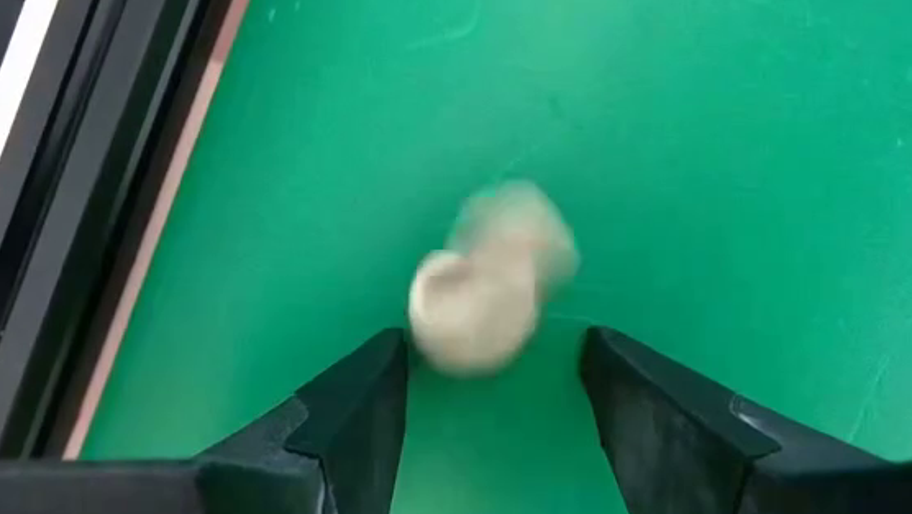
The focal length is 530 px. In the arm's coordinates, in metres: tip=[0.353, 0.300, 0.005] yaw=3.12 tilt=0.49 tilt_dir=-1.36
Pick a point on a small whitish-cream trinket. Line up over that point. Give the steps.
Small whitish-cream trinket: pixel (487, 281)
Going straight down, the gripper lands at: (497, 354)
Offset right in the image ≈ -0.001 m
Offset up in the image ≈ 0.015 m
Image right, in the arm's axes = (cos(yaw), sin(yaw)) = (cos(3.12), sin(3.12)) = (-1.000, 0.022)
Image up, in the arm's axes = (-sin(yaw), cos(yaw)) = (-0.022, -1.000)
Move = offset right × image right + offset up × image up = -0.001 × (-1.000, 0.022) + 0.015 × (-0.022, -1.000) = (0.001, -0.015) m
Target = tip + move = (0.353, 0.300) + (0.001, -0.015) = (0.354, 0.285) m
Distance to move = √(0.001² + (-0.015)²) = 0.015 m
Lined up before moving (within 0.02 m)? 0.015 < 0.02, so yes
